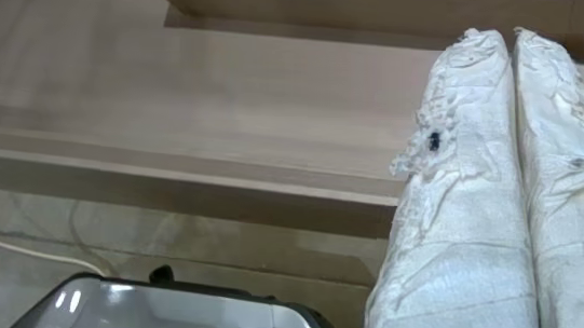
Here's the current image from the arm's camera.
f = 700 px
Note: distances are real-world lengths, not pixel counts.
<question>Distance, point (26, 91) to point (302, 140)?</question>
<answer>29.1cm</answer>
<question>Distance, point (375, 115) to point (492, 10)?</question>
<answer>15.2cm</answer>
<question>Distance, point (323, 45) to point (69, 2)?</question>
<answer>27.6cm</answer>
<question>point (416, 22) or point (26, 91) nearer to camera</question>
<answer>point (416, 22)</answer>
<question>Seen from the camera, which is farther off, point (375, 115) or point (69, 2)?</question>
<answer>point (69, 2)</answer>
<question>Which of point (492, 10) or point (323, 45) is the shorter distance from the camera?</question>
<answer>point (492, 10)</answer>
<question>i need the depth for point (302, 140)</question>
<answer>66.8cm</answer>
